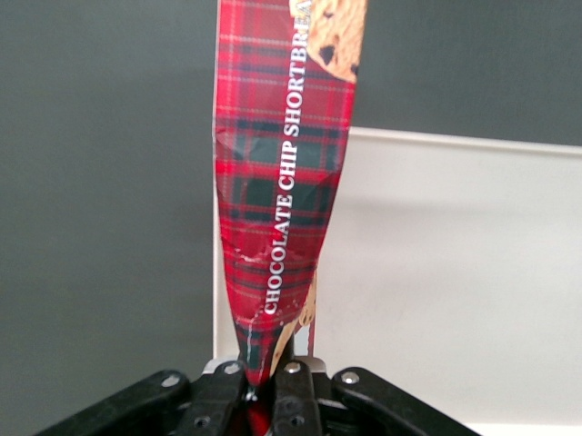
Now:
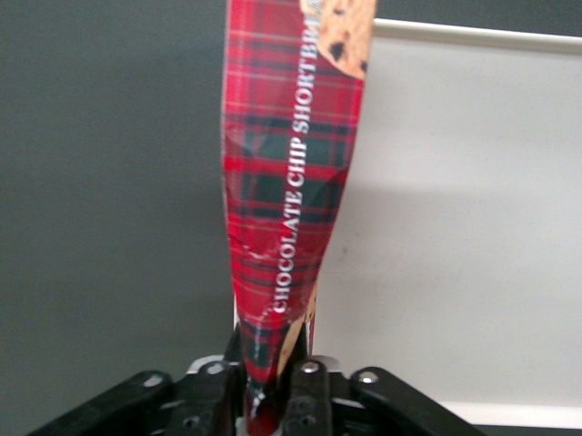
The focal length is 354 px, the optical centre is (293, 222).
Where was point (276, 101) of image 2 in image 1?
moved
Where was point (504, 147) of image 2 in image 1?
[429, 219]
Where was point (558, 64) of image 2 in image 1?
[464, 159]
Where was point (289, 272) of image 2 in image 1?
moved
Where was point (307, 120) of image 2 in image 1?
moved
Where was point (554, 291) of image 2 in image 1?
[479, 329]
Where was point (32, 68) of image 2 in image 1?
[58, 162]
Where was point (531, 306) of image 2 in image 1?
[462, 341]
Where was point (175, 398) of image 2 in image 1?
on the gripper
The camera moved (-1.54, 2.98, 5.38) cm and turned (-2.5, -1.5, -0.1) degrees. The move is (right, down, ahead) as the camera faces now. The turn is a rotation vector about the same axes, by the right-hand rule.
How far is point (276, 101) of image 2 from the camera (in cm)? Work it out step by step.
In image 1: it moved, so can't triangulate
Depth by eye ≈ 8.1 cm
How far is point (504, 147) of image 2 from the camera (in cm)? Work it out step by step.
In image 1: (429, 219)
Lens distortion: small
With the camera's turn undone = (429, 219) rotated by (2.5, 1.5, 0.1) degrees = (440, 204)
Shift in x = 440 − 504 = -64 px
Pixels from centre = 440 − 293 = 147 px
Depth = (focal length × move right − pixels from centre × move ahead) ÷ shift = (354 × (-1.54) − 147 × 5.38) ÷ (-64) = (-545.16 − 790.86) ÷ (-64) = -1336.02 ÷ (-64) = 20.9 cm
